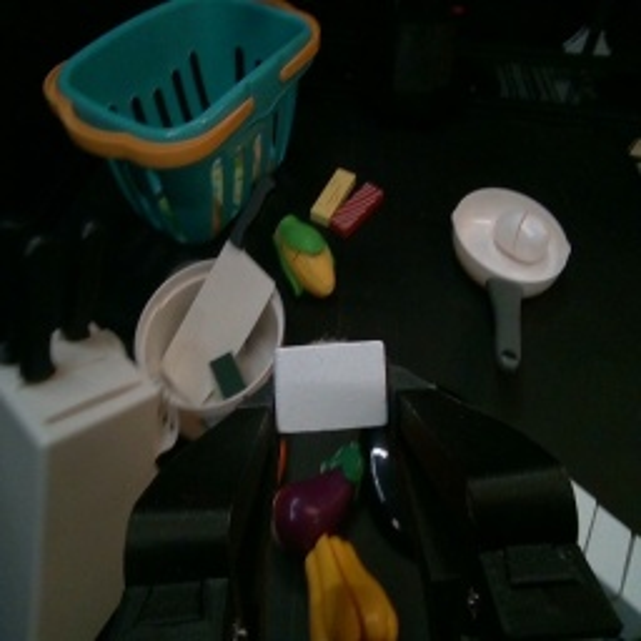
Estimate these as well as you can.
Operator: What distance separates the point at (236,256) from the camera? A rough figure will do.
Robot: 12 inches
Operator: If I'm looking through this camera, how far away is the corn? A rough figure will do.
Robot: 14 inches
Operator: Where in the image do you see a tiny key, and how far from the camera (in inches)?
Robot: I don't see the tiny key anywhere in the frame.
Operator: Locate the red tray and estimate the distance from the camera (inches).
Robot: I can't spot any red tray.
